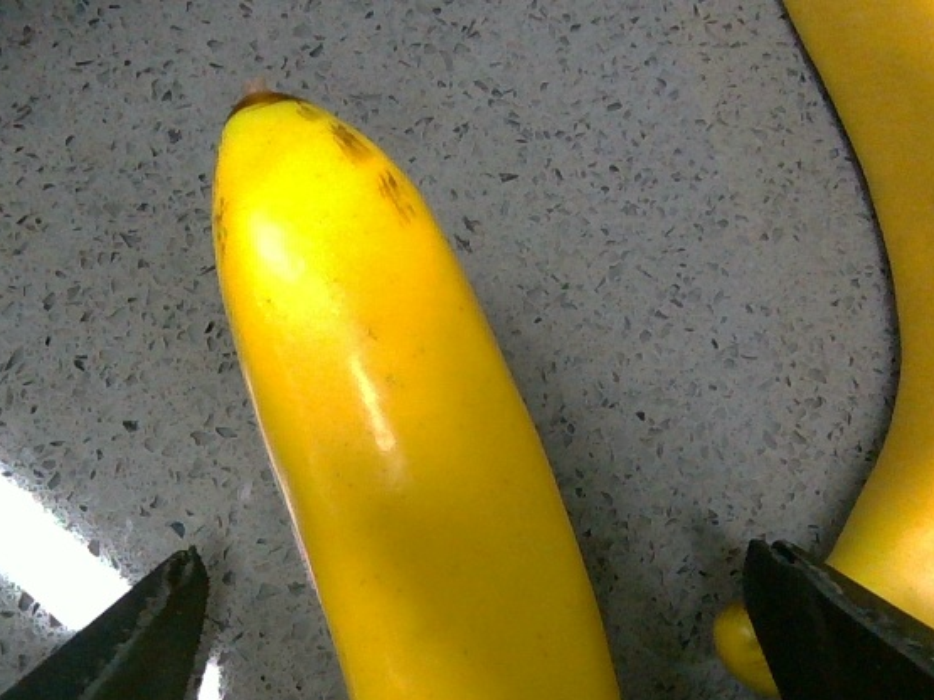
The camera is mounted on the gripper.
### What's the lateral misalignment of the yellow banana at 872,49 relative to the jaws (cm)? Use signs: + is right.
8.7

### What is the forward (approach-axis) distance from the jaw tips to the yellow banana at 872,49 (cm)?
7.7

### Relative to the claw's center line in the wrist camera, how far up or down is the yellow banana at 872,49 (cm)? Positive means down.
-6.6

